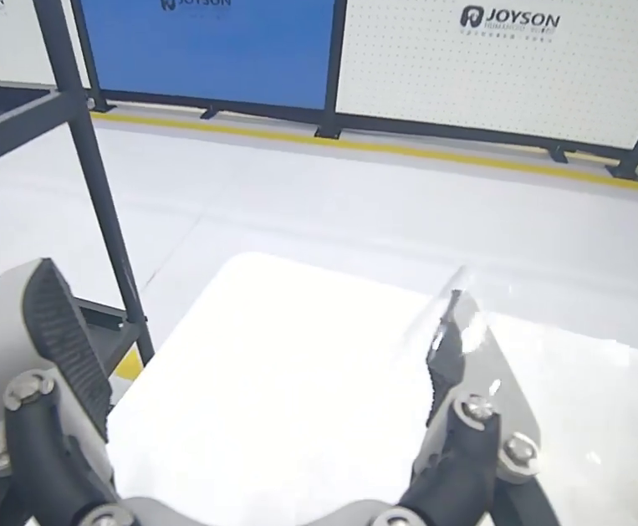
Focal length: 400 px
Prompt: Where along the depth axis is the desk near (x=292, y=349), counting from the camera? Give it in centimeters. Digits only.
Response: 33

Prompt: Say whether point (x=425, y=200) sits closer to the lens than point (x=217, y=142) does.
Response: Yes

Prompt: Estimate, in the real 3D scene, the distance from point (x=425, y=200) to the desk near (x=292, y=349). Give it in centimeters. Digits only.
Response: 159

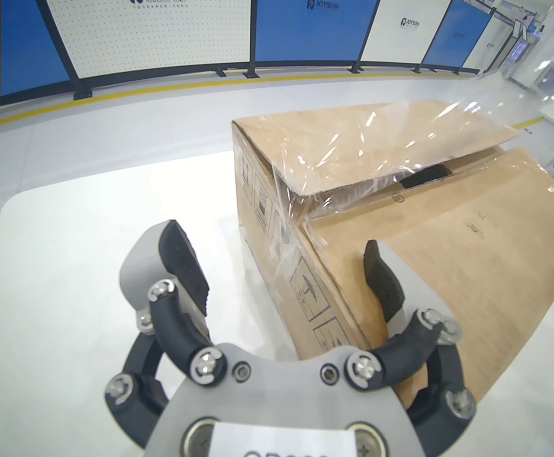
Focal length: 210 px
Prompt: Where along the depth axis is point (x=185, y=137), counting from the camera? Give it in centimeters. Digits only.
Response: 139

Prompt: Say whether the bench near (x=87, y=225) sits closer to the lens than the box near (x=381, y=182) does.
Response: No

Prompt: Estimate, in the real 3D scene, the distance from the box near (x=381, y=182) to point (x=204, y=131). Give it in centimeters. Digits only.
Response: 160

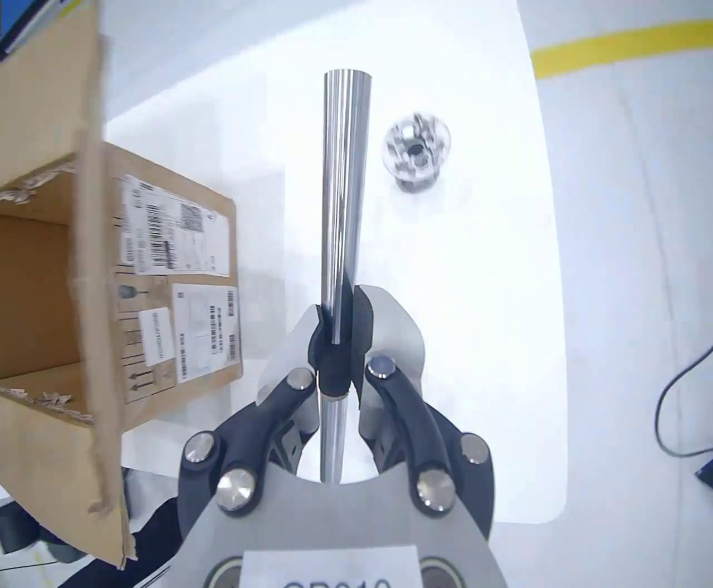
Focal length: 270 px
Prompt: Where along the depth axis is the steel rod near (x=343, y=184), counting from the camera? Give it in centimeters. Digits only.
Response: 10

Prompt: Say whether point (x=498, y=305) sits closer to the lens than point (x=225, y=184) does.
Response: Yes

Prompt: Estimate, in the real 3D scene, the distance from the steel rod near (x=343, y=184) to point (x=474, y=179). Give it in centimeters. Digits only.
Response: 23

